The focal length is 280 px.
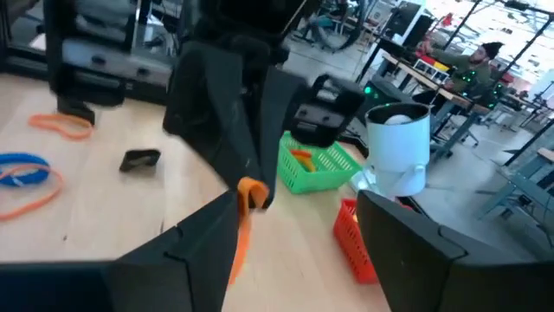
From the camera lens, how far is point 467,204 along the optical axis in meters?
2.86

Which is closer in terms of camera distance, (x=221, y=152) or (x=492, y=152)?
(x=221, y=152)

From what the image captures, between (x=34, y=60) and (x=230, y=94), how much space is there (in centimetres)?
48.8

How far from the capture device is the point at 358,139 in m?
0.75

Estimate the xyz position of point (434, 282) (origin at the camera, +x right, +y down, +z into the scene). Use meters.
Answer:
(0.037, 0.030, 0.065)

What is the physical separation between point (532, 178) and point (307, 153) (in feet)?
10.69

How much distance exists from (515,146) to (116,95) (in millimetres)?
4587

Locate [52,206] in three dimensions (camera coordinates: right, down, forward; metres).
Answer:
(-0.230, 0.053, 0.287)

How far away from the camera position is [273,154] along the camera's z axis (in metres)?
0.14

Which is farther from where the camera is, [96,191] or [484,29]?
[484,29]

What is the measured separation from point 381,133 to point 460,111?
3.17 metres

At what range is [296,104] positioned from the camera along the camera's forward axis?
17.0 centimetres

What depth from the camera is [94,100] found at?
156 millimetres

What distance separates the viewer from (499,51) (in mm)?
2920

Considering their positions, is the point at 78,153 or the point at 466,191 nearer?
the point at 78,153

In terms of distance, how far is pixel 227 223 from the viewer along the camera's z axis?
3.23 inches

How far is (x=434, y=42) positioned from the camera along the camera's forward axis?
3309 millimetres
